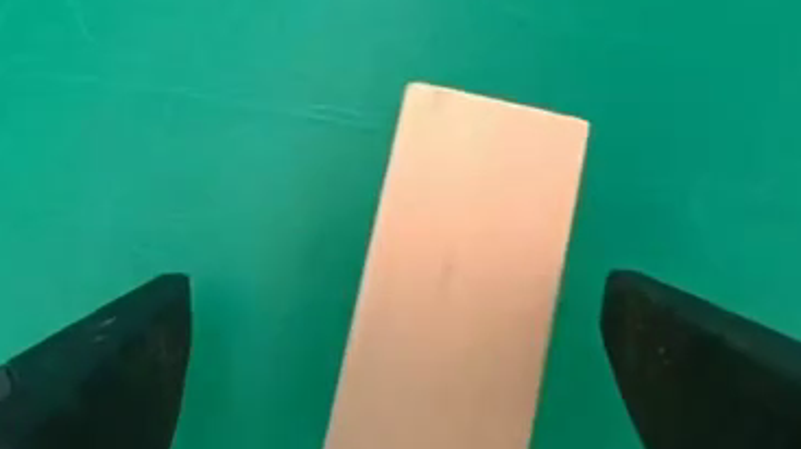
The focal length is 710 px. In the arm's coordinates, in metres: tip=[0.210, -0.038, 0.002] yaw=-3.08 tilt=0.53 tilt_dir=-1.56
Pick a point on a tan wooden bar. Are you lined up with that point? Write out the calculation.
Tan wooden bar: pixel (459, 297)
Going straight down, the gripper lands at: (396, 310)
Gap right in the image: about 0.008 m
Gap up in the image: about 0.002 m
Image right, in the arm's axes = (cos(yaw), sin(yaw)) = (cos(-3.08), sin(-3.08)) = (-0.998, -0.062)
Image up, in the arm's axes = (-sin(yaw), cos(yaw)) = (0.062, -0.998)
Move = gap right * image right + gap up * image up = 0.008 * (-0.998, -0.062) + 0.002 * (0.062, -0.998) = (-0.008, -0.002) m
Goal = tip + move = (0.210, -0.038) + (-0.008, -0.002) = (0.202, -0.040) m
Length of the move = sqrt((-0.008)^2 + (-0.002)^2) = 0.008 m
Lined up (within 0.02 m)? 0.008 < 0.02, so yes
